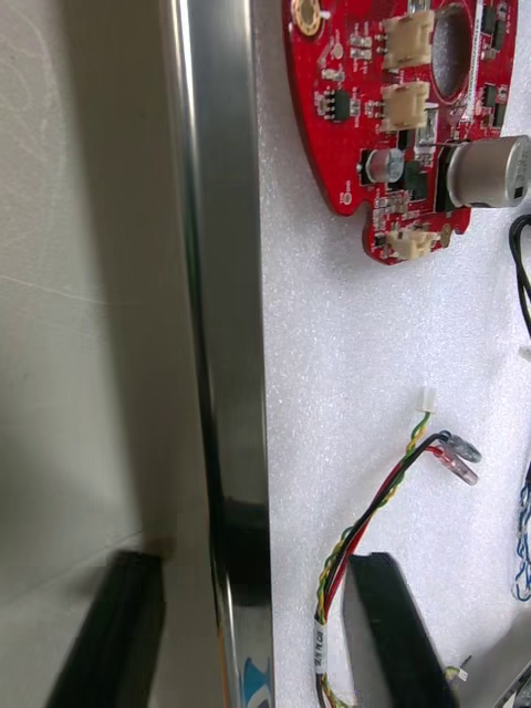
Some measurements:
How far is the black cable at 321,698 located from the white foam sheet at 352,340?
Around 161 millimetres, point to point.

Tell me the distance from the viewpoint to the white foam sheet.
Somewhere near 141 millimetres.

